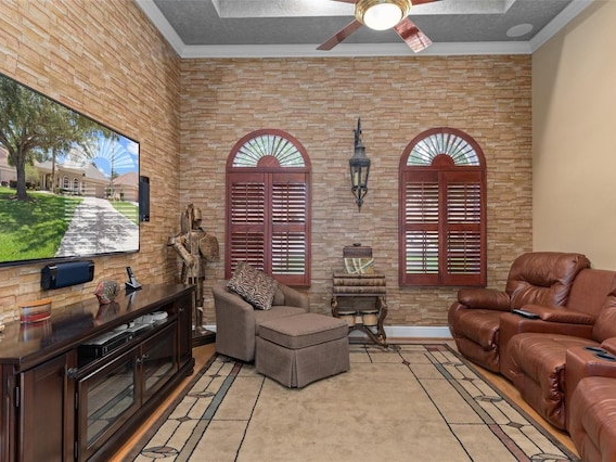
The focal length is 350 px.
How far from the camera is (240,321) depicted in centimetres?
321

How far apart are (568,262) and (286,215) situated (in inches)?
115

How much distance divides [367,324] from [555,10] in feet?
12.5

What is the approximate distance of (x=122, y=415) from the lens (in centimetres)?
208

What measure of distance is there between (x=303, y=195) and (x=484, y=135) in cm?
233

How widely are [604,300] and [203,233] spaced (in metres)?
3.78

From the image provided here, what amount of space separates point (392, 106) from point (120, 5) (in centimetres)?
294

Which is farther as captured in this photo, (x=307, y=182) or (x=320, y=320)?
(x=307, y=182)

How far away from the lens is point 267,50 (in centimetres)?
425

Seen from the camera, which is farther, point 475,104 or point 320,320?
point 475,104

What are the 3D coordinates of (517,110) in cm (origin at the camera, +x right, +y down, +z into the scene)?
(256, -148, 417)

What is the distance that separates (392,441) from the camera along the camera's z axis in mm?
2087

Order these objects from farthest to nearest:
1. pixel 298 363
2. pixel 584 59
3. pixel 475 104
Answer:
1. pixel 475 104
2. pixel 584 59
3. pixel 298 363

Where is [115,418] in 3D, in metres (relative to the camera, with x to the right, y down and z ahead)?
(-1.11, 1.08, 2.02)

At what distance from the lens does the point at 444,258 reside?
4.13 metres

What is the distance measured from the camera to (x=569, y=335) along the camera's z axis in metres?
2.67

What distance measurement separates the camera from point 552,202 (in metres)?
3.78

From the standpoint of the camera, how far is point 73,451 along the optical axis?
1651mm

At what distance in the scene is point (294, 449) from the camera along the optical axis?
2018mm

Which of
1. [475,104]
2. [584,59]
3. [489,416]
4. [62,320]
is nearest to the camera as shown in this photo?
[62,320]

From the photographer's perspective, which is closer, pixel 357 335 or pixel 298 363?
pixel 298 363

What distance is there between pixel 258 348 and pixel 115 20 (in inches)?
119

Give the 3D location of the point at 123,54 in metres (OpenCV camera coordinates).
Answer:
(-1.60, -1.52, 3.03)
